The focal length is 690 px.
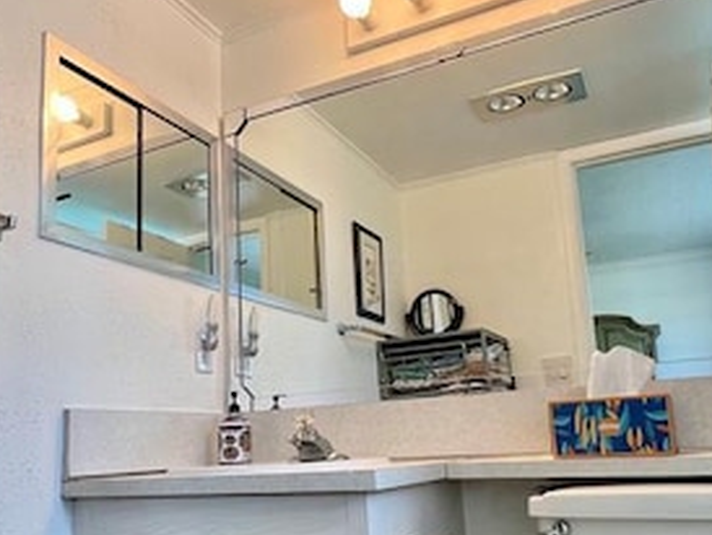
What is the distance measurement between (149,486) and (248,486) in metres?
0.24

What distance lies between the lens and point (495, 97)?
6.37ft

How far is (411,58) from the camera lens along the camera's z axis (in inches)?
78.6

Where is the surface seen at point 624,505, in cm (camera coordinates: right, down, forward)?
(49, 44, 122)

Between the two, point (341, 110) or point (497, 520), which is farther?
point (341, 110)

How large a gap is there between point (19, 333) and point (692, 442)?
145 cm

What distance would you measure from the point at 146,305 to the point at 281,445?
530 mm

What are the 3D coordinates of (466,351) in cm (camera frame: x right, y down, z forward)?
(29, 23, 180)

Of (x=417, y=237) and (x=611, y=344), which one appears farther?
(x=417, y=237)

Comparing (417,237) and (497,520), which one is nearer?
(497,520)

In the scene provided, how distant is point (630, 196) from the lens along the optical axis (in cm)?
173

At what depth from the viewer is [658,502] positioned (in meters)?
1.20

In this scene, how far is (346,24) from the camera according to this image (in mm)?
2116

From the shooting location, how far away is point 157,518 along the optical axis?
1.33 meters

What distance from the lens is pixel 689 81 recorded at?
171 centimetres

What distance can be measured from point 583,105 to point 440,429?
3.02 feet

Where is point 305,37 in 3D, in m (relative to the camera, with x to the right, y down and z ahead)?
(-0.15, -0.69, 2.18)

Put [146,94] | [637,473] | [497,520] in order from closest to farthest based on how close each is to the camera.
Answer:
[637,473] < [497,520] < [146,94]

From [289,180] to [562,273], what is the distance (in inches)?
34.5

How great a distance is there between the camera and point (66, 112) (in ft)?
5.46

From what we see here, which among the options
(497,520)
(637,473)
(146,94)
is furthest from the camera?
(146,94)

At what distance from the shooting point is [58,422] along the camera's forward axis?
1.44 m

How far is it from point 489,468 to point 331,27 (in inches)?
55.5
